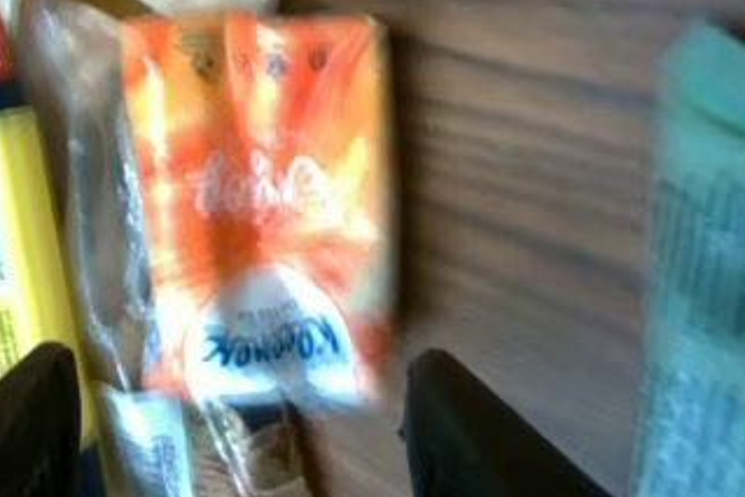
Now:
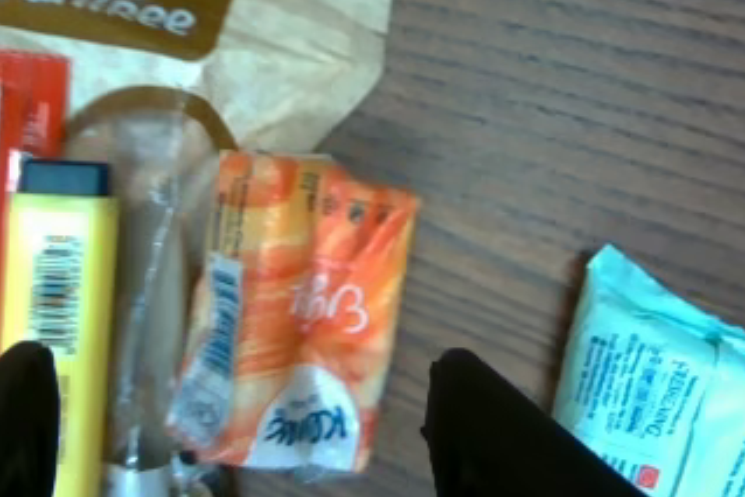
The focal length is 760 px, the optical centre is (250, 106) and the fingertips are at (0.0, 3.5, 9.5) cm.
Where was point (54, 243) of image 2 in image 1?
out of view
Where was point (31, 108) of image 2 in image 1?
out of view
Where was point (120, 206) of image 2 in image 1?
[37, 115]
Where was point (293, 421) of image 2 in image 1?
[245, 336]
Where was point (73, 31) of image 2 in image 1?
out of view
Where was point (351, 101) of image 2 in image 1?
out of view
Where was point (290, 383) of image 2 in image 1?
[230, 292]
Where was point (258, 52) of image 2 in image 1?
out of view
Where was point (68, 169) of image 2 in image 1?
out of view
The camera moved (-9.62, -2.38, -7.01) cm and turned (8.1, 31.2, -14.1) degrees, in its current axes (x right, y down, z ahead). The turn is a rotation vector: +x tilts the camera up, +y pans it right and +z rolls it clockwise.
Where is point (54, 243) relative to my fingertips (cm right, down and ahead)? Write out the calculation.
Same point in image 1: out of view, so can't triangulate
Estimated depth ≈ 17.7 cm
Right of the camera = (x - centre x) · depth / focal length = (54 - 250) · 17.7 / 760 = -4.6 cm
Down from the camera = (y - centre y) · depth / focal length = (243 - 106) · 17.7 / 760 = 3.2 cm
From the fingertips = (right, down, depth) - fingertips = (-4.6, 3.2, 17.7) - (0.0, 3.5, 9.5) = (-4.6, -0.3, 8.2) cm
Is that point where the fingertips would close? no
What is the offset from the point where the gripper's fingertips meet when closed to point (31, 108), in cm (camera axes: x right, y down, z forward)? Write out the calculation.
Same point in image 1: out of view, so can't triangulate
Estimated depth ≈ 19.7 cm
Right of the camera = (x - centre x) · depth / focal length = (31 - 250) · 19.7 / 760 = -5.7 cm
Down from the camera = (y - centre y) · depth / focal length = (108 - 106) · 19.7 / 760 = 0.1 cm
From the fingertips = (right, down, depth) - fingertips = (-5.7, 0.1, 19.7) - (0.0, 3.5, 9.5) = (-5.7, -3.4, 10.2) cm
Is that point where the fingertips would close? no
